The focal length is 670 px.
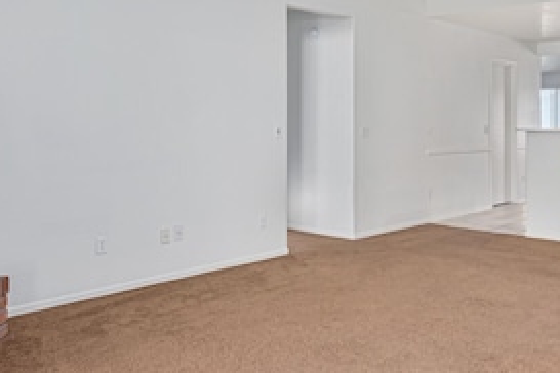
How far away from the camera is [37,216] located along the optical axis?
426 cm

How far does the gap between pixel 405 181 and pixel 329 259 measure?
5.46 feet

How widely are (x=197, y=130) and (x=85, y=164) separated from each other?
2.79ft

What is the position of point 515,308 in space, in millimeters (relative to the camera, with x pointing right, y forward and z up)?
(1402, 3925, -719)

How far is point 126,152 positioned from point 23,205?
70 centimetres

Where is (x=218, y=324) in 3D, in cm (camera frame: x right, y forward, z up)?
(-32, 380, -74)

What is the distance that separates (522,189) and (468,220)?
1.97 meters

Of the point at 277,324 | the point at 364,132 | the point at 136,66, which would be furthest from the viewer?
the point at 364,132

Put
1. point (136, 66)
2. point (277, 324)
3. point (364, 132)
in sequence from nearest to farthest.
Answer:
point (277, 324) < point (136, 66) < point (364, 132)

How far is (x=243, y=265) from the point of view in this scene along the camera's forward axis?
5.24 m

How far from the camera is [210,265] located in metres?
5.09

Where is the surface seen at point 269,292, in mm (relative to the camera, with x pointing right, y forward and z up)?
(-52, 4471, -674)

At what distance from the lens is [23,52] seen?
411 centimetres

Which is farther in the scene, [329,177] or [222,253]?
[329,177]

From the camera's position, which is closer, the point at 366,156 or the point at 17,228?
the point at 17,228

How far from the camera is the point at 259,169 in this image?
5.29 metres

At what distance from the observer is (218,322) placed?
12.6ft

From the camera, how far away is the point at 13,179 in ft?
13.6

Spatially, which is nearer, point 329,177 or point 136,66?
point 136,66

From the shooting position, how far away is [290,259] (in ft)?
17.8

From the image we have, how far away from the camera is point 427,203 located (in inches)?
276

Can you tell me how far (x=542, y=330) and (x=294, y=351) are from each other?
1.32 meters

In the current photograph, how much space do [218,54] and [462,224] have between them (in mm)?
3380
